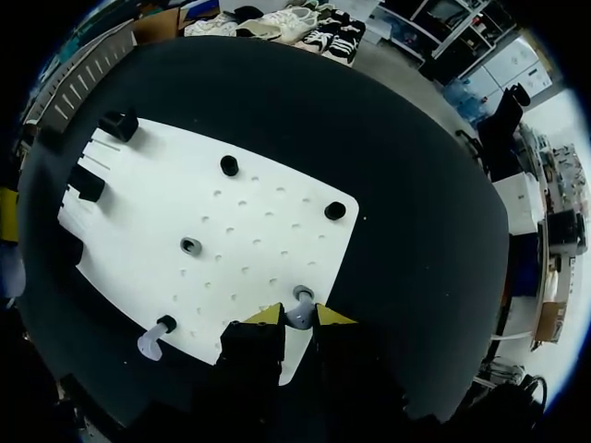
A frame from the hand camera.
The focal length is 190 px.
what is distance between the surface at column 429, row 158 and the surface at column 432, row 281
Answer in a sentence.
That's roughly 14.3cm.
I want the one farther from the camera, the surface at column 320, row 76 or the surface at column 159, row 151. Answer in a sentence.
The surface at column 320, row 76 is the more distant one.
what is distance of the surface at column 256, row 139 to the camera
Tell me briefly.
14.5cm, roughly.
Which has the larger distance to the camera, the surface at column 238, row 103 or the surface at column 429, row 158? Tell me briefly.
The surface at column 429, row 158, I'd say.
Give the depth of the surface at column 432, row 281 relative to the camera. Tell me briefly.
16.2cm from the camera.
